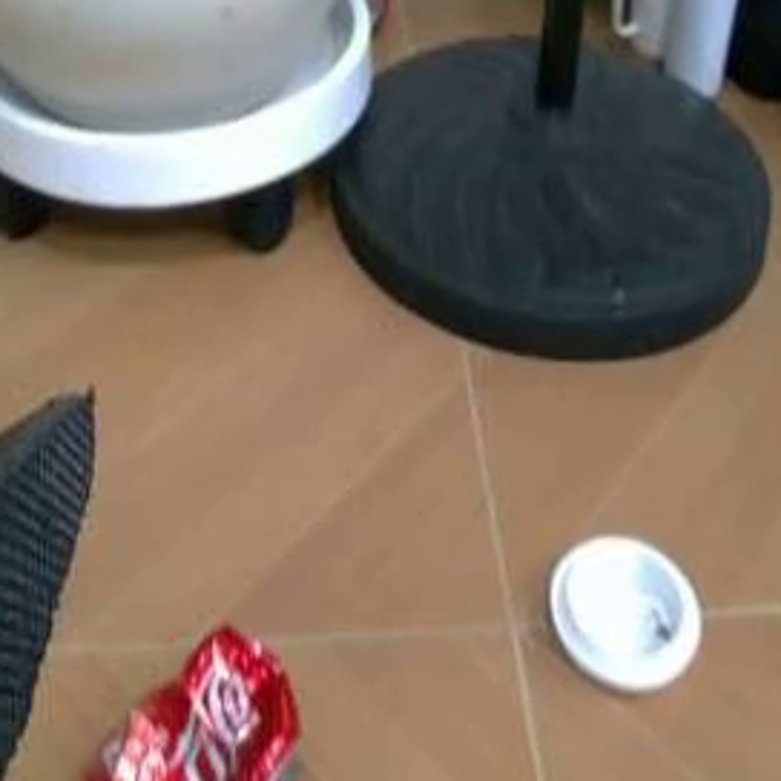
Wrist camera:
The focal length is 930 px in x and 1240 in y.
* **nearest to cam (the red wrapper|the white disc):** the red wrapper
* **the white disc width, estimated:** 3.7 inches
